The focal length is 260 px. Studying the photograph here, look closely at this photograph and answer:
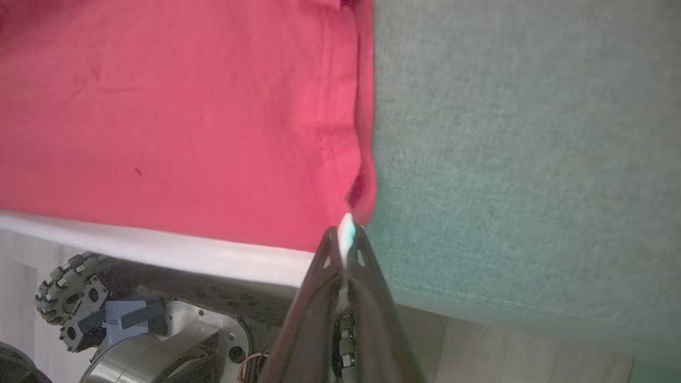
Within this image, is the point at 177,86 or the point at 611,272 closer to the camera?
the point at 611,272

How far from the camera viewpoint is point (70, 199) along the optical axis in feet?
0.606

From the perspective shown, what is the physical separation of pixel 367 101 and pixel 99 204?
0.200 meters

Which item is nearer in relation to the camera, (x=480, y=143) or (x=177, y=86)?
(x=480, y=143)

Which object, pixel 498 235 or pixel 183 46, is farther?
pixel 183 46

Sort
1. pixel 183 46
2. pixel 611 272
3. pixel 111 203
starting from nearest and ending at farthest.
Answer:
pixel 611 272 < pixel 183 46 < pixel 111 203

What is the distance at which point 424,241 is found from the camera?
0.142 meters

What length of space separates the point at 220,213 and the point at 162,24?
0.125 meters

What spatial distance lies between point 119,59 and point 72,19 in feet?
0.191

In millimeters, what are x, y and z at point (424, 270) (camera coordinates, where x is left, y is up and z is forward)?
(-46, -32, 143)

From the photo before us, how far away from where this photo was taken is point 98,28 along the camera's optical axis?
0.170 metres

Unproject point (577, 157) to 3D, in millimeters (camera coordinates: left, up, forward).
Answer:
(-112, 26, 120)

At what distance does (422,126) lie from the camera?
13.6 centimetres

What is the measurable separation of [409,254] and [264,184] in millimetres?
93

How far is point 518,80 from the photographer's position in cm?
12.4

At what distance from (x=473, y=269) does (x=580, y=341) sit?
0.063 metres

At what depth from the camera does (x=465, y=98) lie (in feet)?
0.425

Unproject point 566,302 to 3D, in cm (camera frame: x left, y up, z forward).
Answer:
(-11.2, -4.5, 12.6)

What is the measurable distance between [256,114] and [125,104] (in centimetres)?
9.9

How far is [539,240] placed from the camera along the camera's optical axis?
0.127m

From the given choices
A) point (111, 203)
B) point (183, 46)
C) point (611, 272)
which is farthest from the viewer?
point (111, 203)

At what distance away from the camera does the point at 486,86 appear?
5.00 inches

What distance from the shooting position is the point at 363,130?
135 mm
